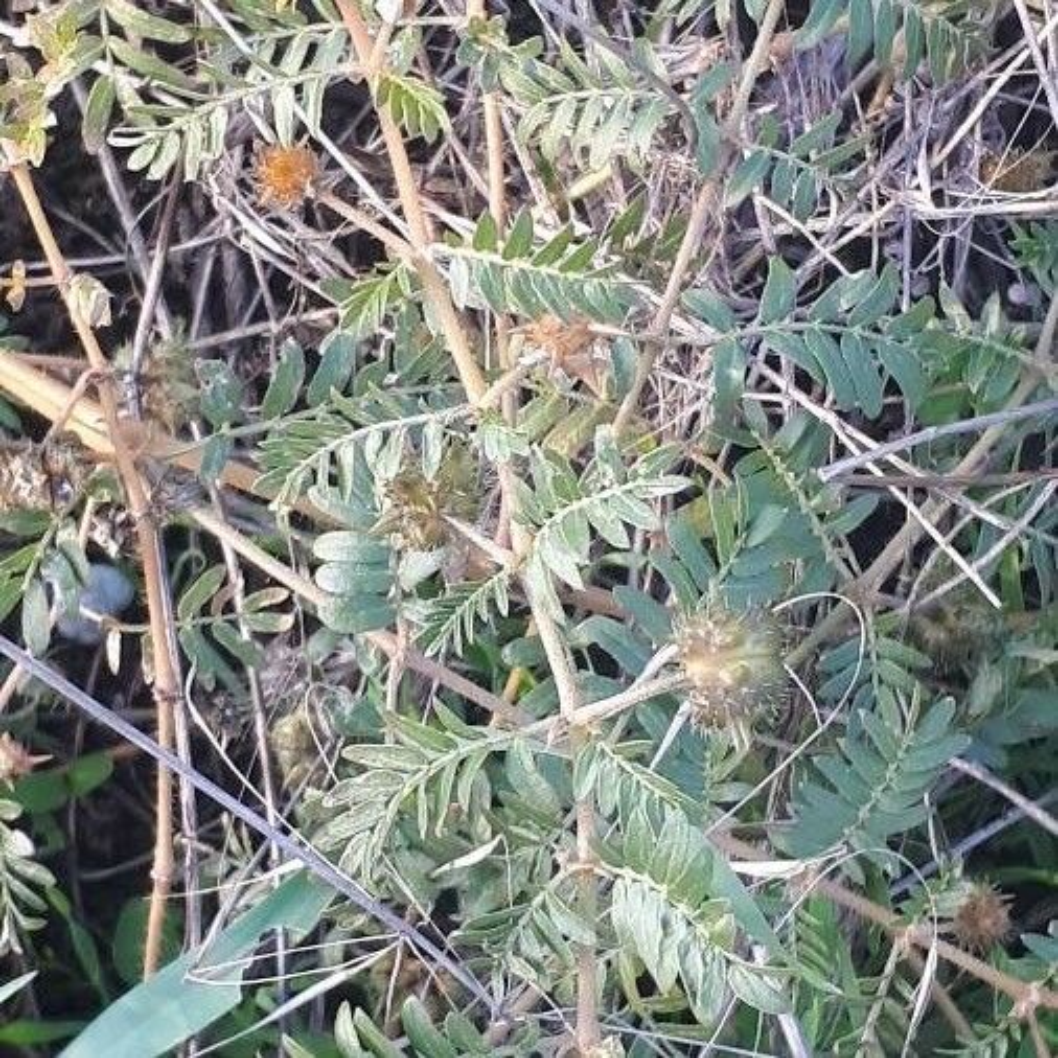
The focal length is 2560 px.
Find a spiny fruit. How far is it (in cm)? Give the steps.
Pixel: (730, 665)
Opposite edges: (724, 607), (734, 724)
Size in pixels = √((734 − 724)² + (724 − 607)²) = 117 px
Actual size ≈ 1.4 cm
Depth = focal length × actual size / size in pixels = 2560 × 1.4 / 117 = 30.6 cm
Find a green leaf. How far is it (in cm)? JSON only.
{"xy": [36, 617], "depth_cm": 32.9}
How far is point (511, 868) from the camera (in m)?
0.32
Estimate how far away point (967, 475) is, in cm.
34.8
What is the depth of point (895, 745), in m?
0.33
